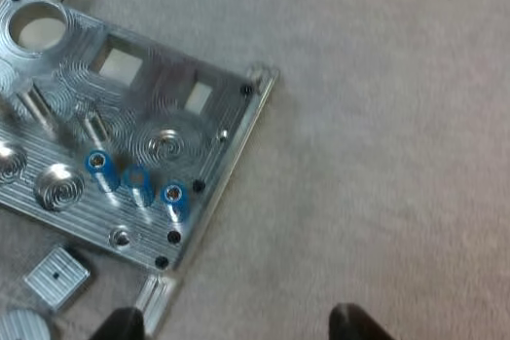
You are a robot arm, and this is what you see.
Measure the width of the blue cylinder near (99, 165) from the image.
2.0 centimetres
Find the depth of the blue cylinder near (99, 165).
44.6 centimetres
